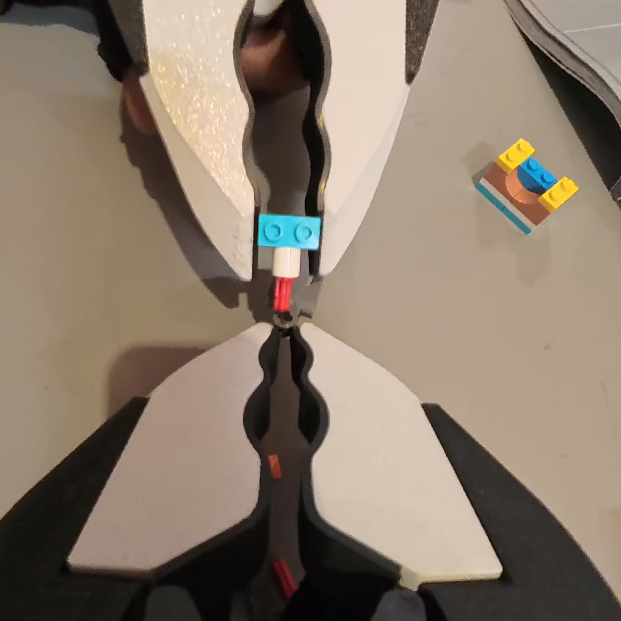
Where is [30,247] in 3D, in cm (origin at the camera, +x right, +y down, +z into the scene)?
(-11.0, -2.4, 17.3)

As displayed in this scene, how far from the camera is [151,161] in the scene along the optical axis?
0.197 metres

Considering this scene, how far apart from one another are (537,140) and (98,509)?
9.75 inches

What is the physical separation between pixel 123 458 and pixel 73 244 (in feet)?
0.419

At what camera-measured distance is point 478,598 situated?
0.059 meters

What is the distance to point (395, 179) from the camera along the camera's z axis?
21.3 cm

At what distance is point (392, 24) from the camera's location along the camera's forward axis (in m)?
0.127

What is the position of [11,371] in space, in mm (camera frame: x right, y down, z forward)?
(-108, 23, 153)

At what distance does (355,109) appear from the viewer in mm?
127

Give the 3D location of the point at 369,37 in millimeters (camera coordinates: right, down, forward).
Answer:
(14, -70, 126)

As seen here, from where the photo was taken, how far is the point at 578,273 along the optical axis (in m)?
0.208

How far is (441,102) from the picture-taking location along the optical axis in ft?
0.771

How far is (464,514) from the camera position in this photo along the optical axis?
71mm

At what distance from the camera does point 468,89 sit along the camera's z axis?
0.241 metres
